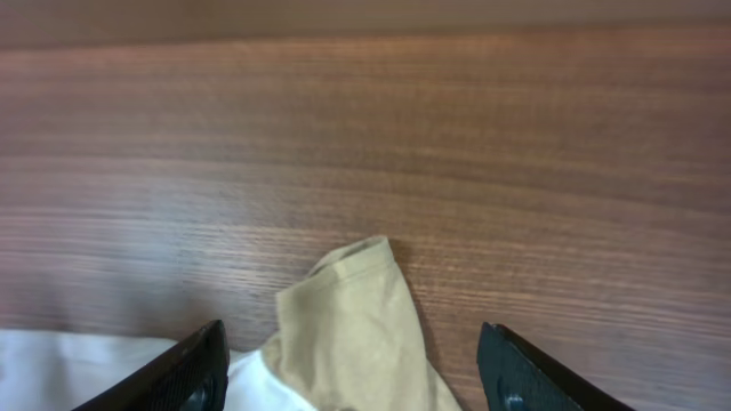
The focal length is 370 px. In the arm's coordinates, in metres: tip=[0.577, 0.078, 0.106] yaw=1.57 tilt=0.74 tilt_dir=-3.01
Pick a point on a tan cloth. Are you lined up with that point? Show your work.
Tan cloth: pixel (344, 352)
Where the gripper would land if lowered vertically: (387, 329)
Gap right in the picture: about -0.024 m
Gap up in the picture: about -0.012 m
Picture right, in the arm's axes = (cos(yaw), sin(yaw)) = (cos(1.57), sin(1.57)) = (0.001, 1.000)
Picture up, in the arm's axes = (-sin(yaw), cos(yaw)) = (-1.000, 0.001)
Move = gap right * picture right + gap up * picture up = -0.024 * (0.001, 1.000) + (-0.012) * (-1.000, 0.001) = (0.012, -0.024) m
Goal = tip + move = (0.577, 0.078) + (0.012, -0.024) = (0.589, 0.054) m
Length of the move = sqrt(0.012^2 + (-0.024)^2) = 0.027 m
Lined up (within 0.02 m)? 0.027 >= 0.02, so no
